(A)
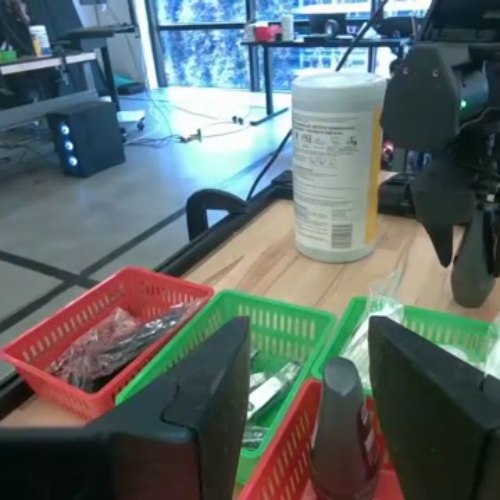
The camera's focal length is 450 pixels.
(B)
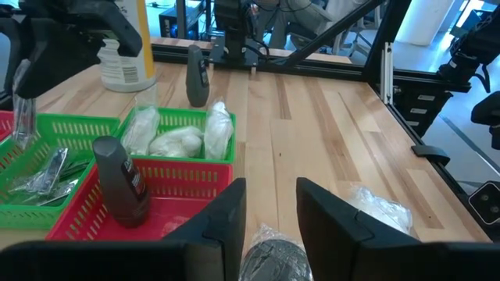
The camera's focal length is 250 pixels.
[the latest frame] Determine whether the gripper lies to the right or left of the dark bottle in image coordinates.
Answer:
Right.
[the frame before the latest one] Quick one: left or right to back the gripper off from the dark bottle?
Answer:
Left.
